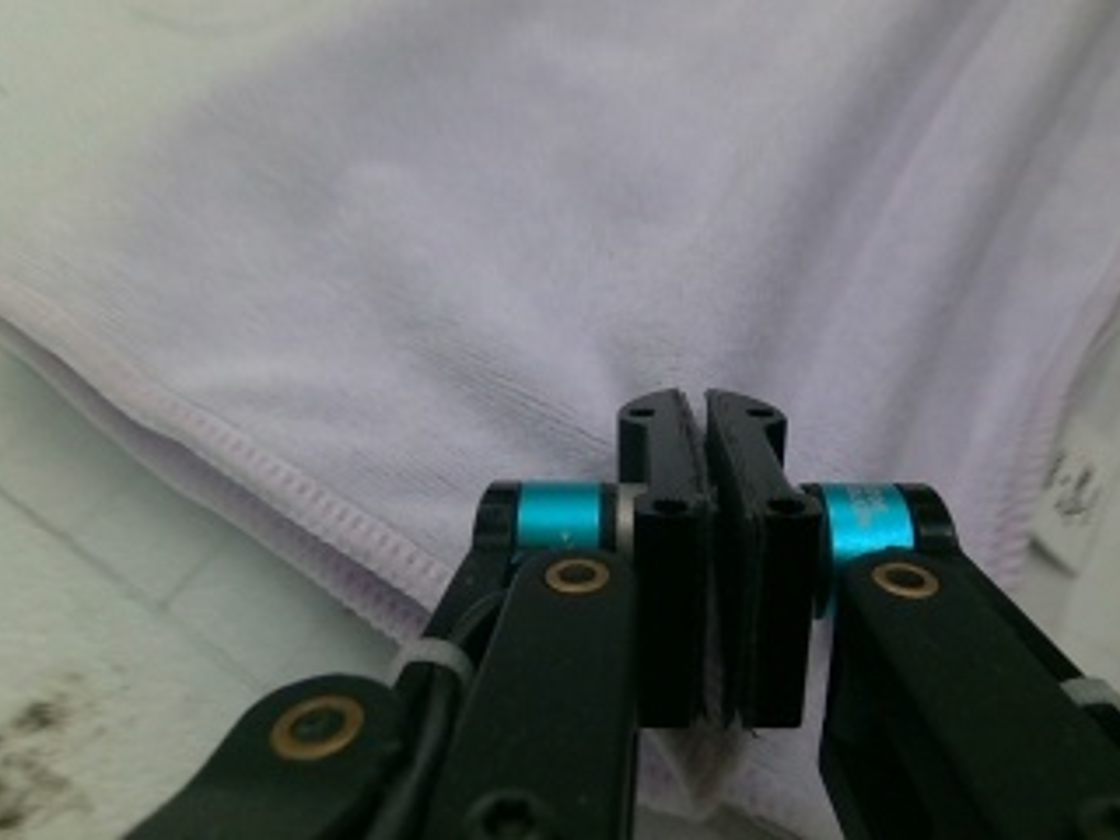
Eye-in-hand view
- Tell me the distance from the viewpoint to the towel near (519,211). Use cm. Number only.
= 17.2
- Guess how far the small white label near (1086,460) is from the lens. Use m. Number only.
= 0.148
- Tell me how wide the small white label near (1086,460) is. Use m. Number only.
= 0.012
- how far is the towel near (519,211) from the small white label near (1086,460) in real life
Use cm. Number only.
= 12.9
